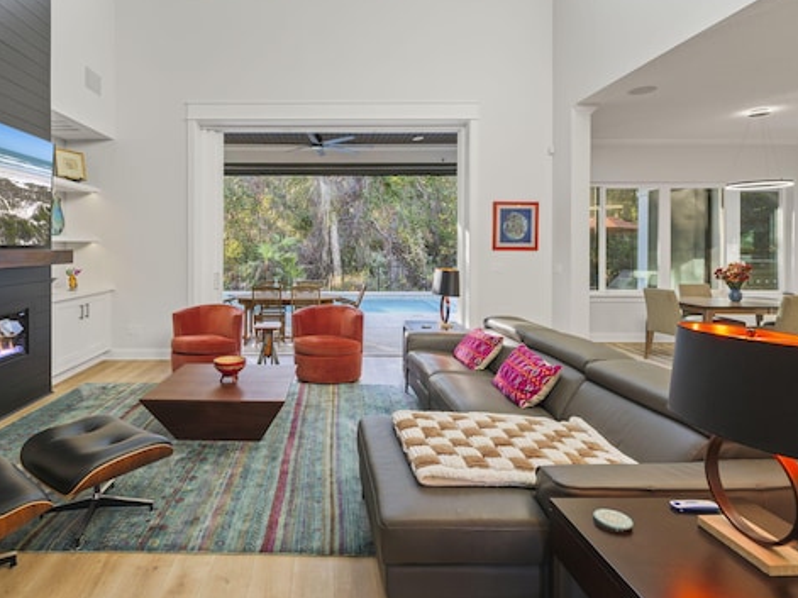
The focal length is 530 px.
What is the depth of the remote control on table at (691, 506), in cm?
159.0
